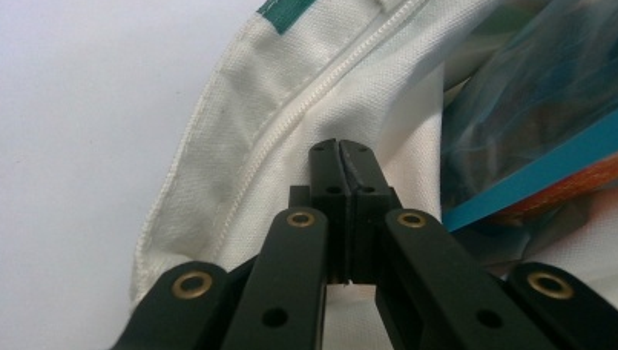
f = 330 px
So how far away from us is the spot at pixel (292, 109) in this picture in inches? Answer in a sentence. Answer: It's 5.5 in away.
Camera-to-spot at pixel (23, 26) range in inches? Tell me briefly. Answer: About 7.6 in from the camera.
Estimate how far from the lens the spot at pixel (71, 102) is. Answer in inches. Answer in a sentence. Answer: The spot at pixel (71, 102) sits about 6.9 in away.
From where the camera is, is the spot at pixel (243, 183) the more distant one compared to the spot at pixel (193, 66)? (Y/N) Answer: N
I'd like to know the distance between the spot at pixel (94, 157) and the spot at pixel (193, 66). Answer in inches. Tell me briefly. Answer: About 2.9 in, straight-line.
For the spot at pixel (94, 157) and the spot at pixel (91, 310), whose distance to the camera is larger? Tell me briefly. Answer: the spot at pixel (94, 157)
What is the Euclidean distance between the spot at pixel (71, 102) and the spot at pixel (23, 26) in inches? Tell me briefly. Answer: Just about 2.4 in.
Could you tell me how far apart the spot at pixel (243, 183) and the spot at pixel (292, 109) really are in inches? Answer in a sentence. Answer: The distance is about 1.5 in.
